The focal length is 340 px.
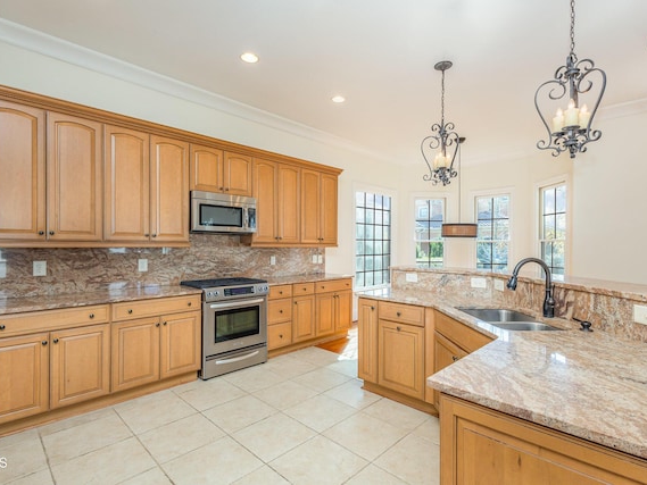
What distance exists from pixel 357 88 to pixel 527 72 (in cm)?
162

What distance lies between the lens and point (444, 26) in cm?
251

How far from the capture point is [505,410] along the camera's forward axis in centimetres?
106

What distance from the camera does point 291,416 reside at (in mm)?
2659

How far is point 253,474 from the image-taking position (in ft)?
6.61

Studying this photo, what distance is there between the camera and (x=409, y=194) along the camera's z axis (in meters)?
6.54

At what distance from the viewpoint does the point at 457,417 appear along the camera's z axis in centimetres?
120

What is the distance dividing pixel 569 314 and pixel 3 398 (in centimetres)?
375

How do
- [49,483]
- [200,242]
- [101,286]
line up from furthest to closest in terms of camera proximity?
[200,242] > [101,286] > [49,483]

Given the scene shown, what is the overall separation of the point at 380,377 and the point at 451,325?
0.97 metres

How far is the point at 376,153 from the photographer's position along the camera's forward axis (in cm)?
599

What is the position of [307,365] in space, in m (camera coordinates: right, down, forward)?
(-0.17, 1.37, 3.74)

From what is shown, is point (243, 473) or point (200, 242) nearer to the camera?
point (243, 473)

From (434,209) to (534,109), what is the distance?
9.11 ft

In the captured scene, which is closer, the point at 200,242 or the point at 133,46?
the point at 133,46

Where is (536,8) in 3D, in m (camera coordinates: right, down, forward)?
(1.47, -1.62, 2.28)

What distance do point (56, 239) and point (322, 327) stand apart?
293 cm

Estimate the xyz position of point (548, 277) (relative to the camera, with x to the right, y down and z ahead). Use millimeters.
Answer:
(1454, 227, 2121)

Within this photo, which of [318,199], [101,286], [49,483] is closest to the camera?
[49,483]

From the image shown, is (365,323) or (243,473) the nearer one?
(243,473)

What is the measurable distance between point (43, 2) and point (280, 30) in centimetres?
164

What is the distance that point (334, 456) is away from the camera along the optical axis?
2.18 meters

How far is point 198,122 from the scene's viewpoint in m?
3.82
